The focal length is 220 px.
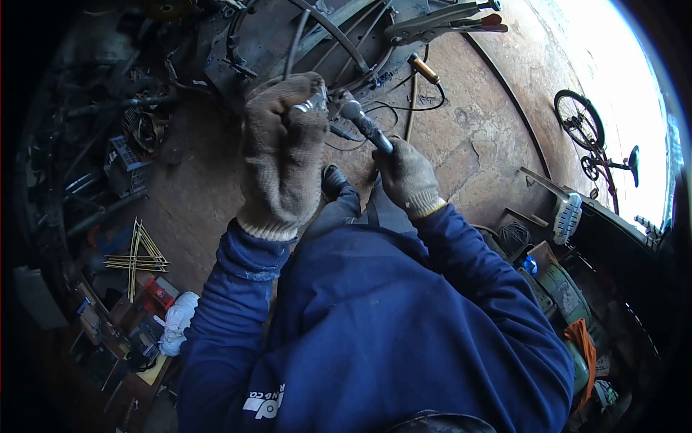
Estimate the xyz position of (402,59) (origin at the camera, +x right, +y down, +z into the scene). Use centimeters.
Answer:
(7.6, -24.4, 25.9)

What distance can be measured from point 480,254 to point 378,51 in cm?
34.8

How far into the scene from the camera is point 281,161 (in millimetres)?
151

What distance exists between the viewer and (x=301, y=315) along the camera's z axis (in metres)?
0.243

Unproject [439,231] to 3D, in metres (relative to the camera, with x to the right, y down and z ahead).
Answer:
(0.140, 0.012, 0.330)

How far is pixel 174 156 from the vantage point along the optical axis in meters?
1.015

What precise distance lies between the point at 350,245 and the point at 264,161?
7.83 inches

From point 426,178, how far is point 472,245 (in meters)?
0.132

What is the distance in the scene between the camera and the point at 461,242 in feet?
1.065

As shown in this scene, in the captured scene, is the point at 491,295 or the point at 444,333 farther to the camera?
the point at 491,295

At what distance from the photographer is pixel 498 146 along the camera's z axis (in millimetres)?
1051

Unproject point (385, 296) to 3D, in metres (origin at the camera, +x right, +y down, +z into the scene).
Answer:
(0.039, 0.082, 0.238)

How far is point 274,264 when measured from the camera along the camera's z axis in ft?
0.711

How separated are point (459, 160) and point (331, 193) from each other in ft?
2.461

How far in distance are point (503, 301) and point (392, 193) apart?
9.32 inches

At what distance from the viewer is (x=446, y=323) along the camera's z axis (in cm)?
19.1

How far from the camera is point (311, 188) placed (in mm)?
164

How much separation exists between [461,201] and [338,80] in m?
1.153

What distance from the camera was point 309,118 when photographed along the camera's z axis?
128mm

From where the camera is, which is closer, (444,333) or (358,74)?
(444,333)
